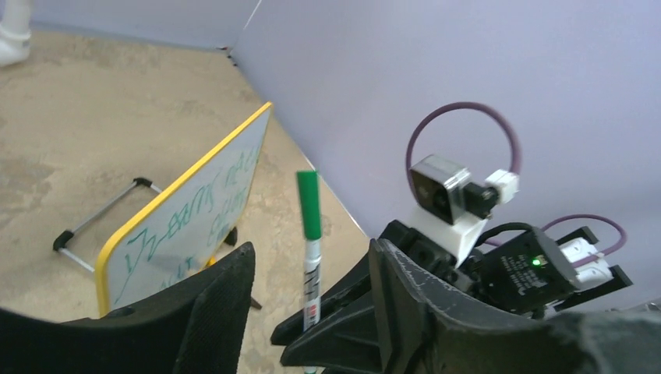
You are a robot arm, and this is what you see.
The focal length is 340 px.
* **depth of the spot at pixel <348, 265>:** 27.1 inches
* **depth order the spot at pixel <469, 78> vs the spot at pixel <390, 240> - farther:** the spot at pixel <469, 78>
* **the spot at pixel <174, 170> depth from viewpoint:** 21.5 inches
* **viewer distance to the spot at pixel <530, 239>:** 10.3 inches
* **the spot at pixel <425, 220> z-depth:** 10.4 inches
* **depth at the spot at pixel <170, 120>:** 23.8 inches
